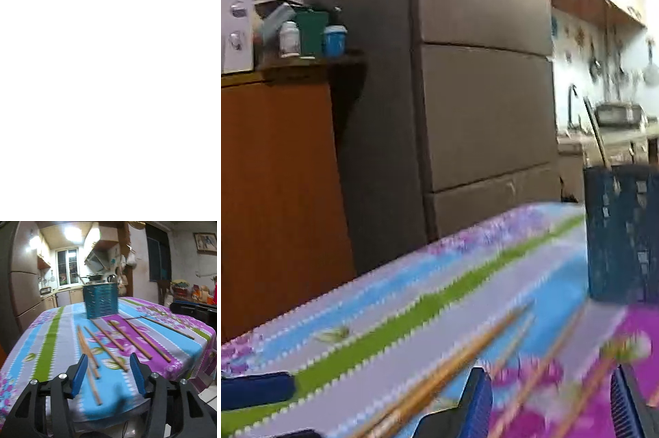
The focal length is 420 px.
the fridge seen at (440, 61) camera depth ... 93.8 cm
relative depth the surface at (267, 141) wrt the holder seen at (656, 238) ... 56.7 cm
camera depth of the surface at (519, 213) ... 84.2 cm
